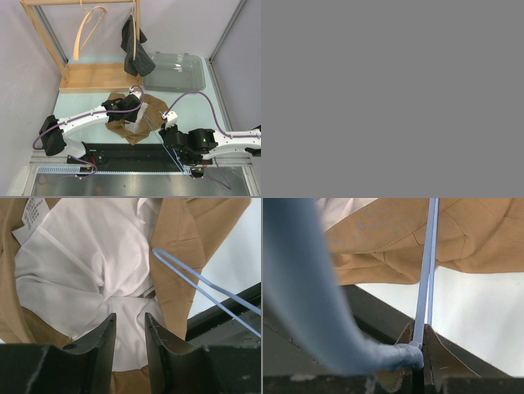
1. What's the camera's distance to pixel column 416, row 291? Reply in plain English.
Approximately 31.7 cm.
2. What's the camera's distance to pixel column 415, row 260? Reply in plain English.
Approximately 29.7 cm.
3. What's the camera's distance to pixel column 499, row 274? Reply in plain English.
Approximately 29.6 cm.
